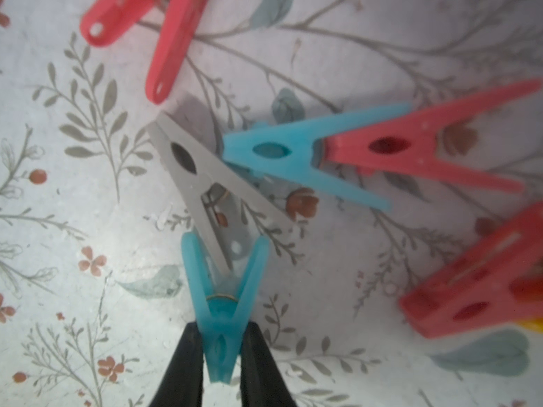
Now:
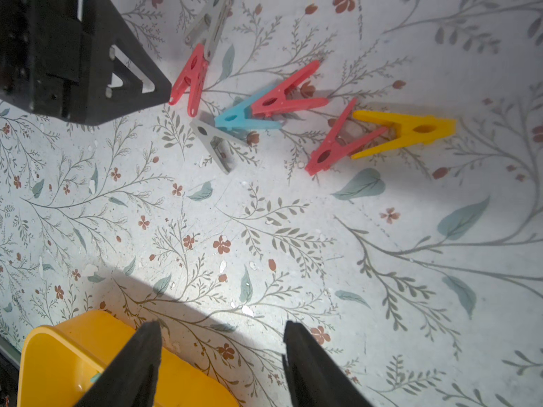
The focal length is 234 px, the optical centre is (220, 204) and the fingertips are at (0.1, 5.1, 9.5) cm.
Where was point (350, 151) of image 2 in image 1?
[527, 320]
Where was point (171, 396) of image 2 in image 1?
out of view
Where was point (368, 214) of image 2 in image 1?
[479, 400]
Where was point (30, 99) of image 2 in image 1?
out of view
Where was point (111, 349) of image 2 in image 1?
out of view
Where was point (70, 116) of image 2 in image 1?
out of view
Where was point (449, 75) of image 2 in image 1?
out of view
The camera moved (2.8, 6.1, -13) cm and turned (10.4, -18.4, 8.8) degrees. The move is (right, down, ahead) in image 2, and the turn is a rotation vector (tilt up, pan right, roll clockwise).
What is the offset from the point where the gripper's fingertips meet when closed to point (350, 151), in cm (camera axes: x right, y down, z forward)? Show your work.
Match in image 1: (527, 320)
Lens distortion: small
Corrected for the turn = (527, 320) rotated by (-10.4, 18.4, -8.8) degrees = (1078, 416)
Disparity in x = 1078 - 350 = 728 px
Pixels from centre = 1078 - 220 = 858 px
Depth = (focal length × move right - pixels from centre × move ahead) / disparity = (234 × 2.8 - 858 × (-13)) / 728 = (655.2 - (-11154)) / 728 = 11809.2 / 728 = 16.2 cm
Right of the camera ≈ 8.9 cm
Down from the camera ≈ -3.5 cm
From the fingertips = (right, down, depth) - fingertips = (8.9, -3.5, 16.2) - (0.1, 5.1, 9.5) = (8.8, -8.6, 6.7) cm
Is that point where the fingertips would close? no
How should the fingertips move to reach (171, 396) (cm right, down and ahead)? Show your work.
Match in image 1: out of view, so can't triangulate
Depth ≈ 19.4 cm
Right of the camera ≈ -4.1 cm
Down from the camera ≈ 14.8 cm
From the fingertips = (right, down, depth) - fingertips = (-4.1, 14.8, 19.4) - (0.1, 5.1, 9.5) = (-4.2, 9.7, 9.9) cm
Is that point where the fingertips would close? no
